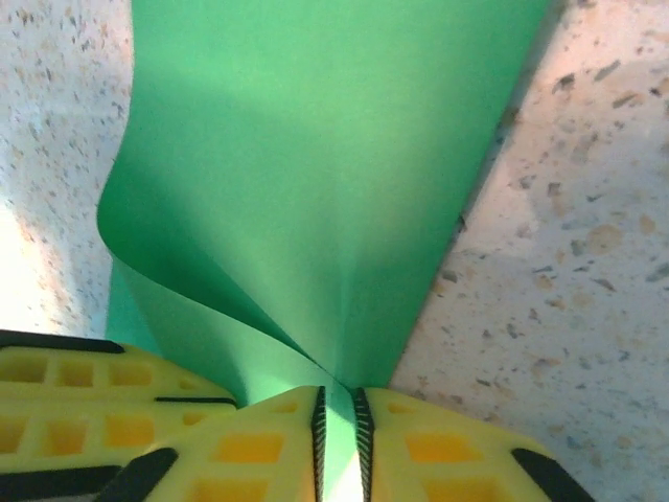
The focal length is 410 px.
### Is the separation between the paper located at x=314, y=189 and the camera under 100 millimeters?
Yep

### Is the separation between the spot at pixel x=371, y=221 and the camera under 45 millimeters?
Nope

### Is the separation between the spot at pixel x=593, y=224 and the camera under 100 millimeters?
Yep

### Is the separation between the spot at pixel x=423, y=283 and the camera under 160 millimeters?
Yep

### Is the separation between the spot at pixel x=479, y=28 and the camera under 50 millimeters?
Nope

